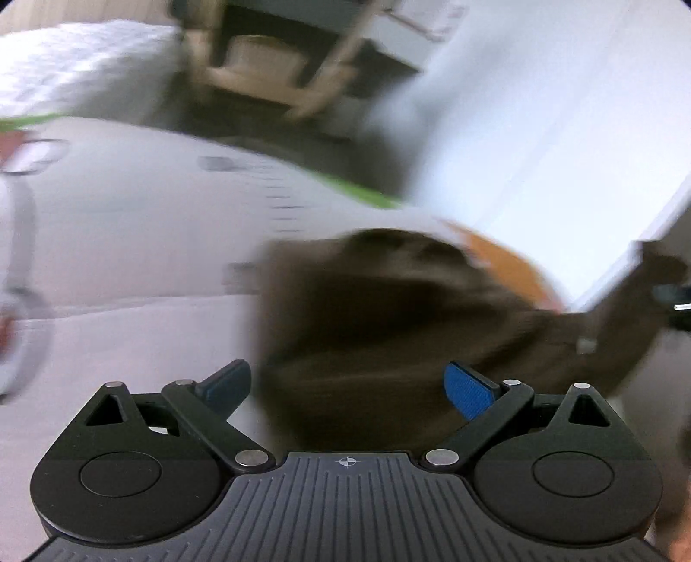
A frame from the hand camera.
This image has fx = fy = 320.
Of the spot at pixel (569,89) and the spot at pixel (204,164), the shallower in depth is the spot at pixel (204,164).
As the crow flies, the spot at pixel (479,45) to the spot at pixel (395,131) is 56.2 cm.
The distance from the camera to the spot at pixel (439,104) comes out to 104.9 cm.
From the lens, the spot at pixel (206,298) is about 17.1 cm away.
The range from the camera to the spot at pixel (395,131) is 130.7 cm.
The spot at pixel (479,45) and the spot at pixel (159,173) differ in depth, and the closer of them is the spot at pixel (159,173).
